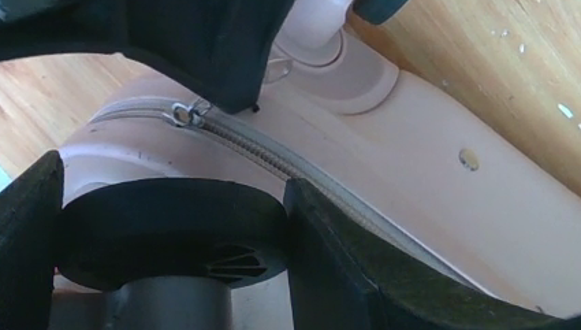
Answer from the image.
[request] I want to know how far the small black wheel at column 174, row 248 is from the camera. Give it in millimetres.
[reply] roughly 117 millimetres
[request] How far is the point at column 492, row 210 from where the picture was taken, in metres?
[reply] roughly 0.245 metres
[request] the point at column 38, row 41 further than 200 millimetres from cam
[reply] nope
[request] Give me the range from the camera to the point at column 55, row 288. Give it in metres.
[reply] roughly 0.130 metres
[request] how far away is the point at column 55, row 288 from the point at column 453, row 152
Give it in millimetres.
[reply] roughly 174 millimetres
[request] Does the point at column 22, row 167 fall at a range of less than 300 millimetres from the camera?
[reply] nope
